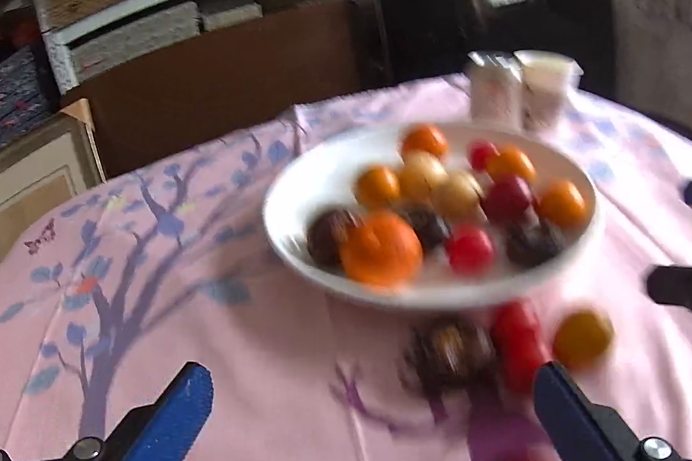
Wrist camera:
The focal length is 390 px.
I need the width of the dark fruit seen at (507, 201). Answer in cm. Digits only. 3.1
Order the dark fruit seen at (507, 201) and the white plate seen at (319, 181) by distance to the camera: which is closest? dark fruit
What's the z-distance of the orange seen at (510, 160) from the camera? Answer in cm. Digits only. 30.3
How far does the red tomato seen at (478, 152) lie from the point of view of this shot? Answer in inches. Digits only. 13.2
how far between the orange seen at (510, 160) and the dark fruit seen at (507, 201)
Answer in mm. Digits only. 59
